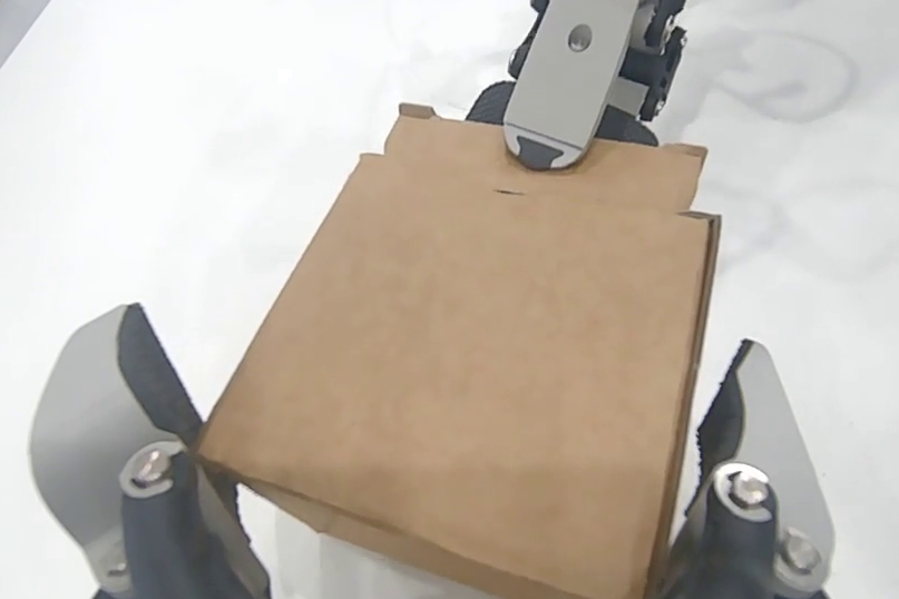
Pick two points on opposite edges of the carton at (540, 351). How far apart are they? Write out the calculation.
Actual size ≈ 8.4 cm
Opposite edges: (297, 264), (691, 405)
Size in the image = √((691 − 297)² + (405 − 264)²) = 418 px
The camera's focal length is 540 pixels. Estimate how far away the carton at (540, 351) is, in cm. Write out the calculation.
Distance = focal length × actual size ÷ size in the image = 540 × 8.4 ÷ 418 = 10.9 cm
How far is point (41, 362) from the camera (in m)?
0.20
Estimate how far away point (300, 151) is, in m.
0.25
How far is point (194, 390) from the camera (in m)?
0.19
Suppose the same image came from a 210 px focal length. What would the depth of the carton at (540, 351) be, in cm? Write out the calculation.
Distance = focal length × actual size ÷ size in the image = 210 × 8.4 ÷ 418 = 4.2 cm
